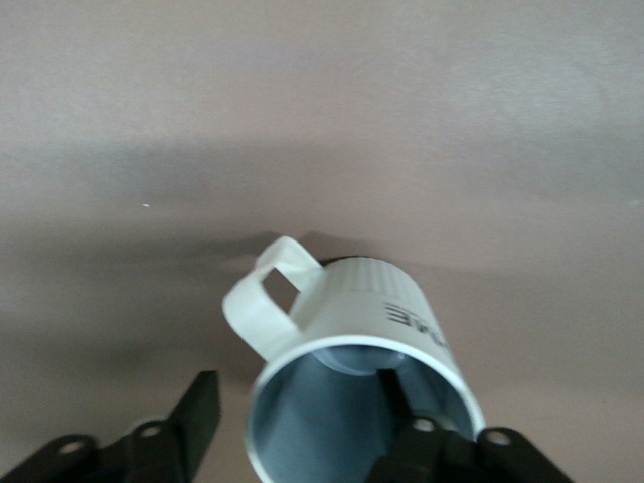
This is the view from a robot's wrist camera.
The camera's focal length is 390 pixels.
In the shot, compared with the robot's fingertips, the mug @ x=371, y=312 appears higher.
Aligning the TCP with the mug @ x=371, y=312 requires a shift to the right.
